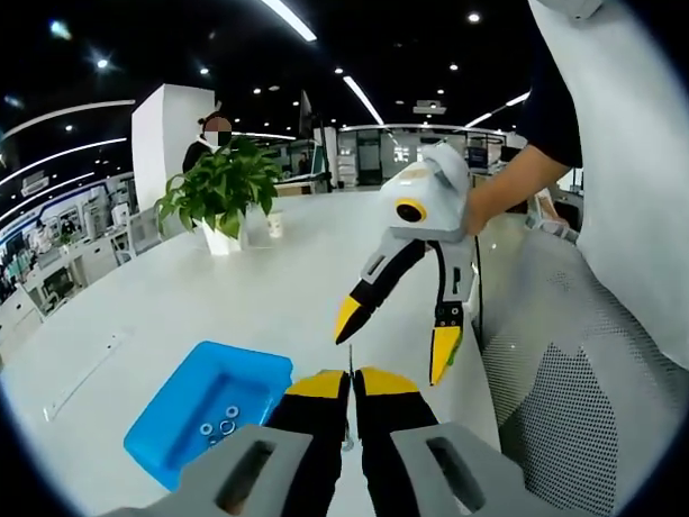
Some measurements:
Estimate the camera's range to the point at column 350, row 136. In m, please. 5.195
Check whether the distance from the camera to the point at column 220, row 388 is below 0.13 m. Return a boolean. False
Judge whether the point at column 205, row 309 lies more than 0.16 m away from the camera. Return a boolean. True
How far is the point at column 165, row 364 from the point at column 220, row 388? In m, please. 0.115
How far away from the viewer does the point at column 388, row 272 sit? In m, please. 0.231
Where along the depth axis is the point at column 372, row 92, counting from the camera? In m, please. 3.990
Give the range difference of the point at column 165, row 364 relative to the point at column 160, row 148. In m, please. -1.846
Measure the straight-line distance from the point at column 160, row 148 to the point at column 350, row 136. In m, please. 4.255
